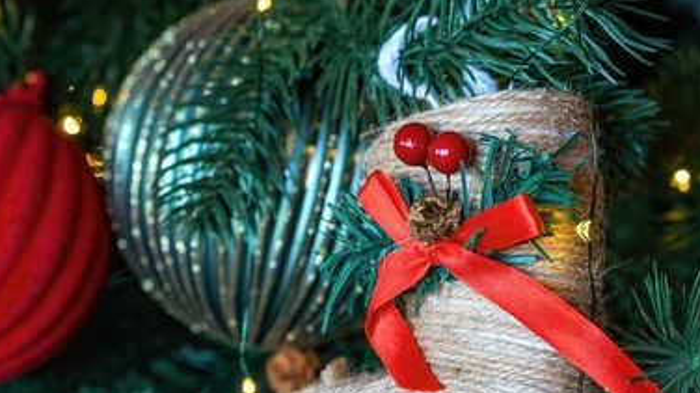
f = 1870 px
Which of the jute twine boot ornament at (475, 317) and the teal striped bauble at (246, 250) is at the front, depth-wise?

the jute twine boot ornament

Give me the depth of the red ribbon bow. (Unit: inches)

about 17.1 inches

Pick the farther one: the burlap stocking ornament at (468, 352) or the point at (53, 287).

the point at (53, 287)

